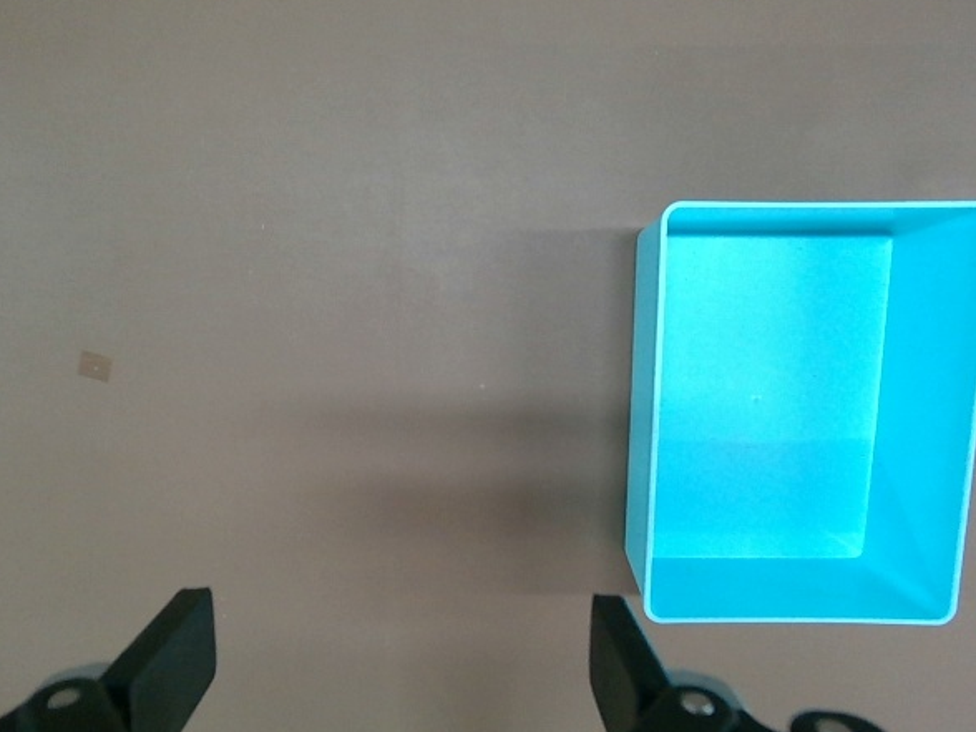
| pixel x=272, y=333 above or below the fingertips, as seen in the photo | Above. |
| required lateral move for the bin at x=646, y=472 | Right. |
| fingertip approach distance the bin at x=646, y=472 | 13 inches. |
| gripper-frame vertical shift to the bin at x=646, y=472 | 2 inches down. |
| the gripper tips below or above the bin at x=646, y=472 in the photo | Below. |
